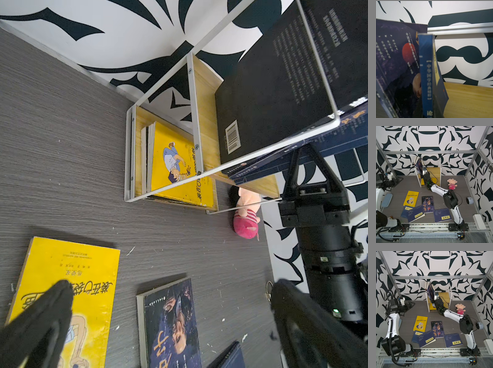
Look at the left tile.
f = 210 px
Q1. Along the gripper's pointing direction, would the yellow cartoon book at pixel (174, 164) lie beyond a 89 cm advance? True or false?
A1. false

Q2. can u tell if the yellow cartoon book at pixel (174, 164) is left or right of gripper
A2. Measured against the claw, the yellow cartoon book at pixel (174, 164) lies right.

